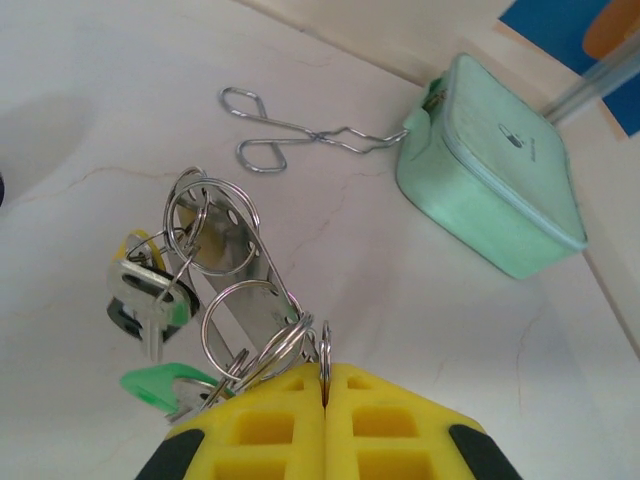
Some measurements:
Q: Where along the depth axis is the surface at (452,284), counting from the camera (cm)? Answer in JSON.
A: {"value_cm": 42.2}
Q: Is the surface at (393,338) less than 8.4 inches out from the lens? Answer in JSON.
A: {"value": false}
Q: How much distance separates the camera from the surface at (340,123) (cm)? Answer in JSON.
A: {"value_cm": 46.2}
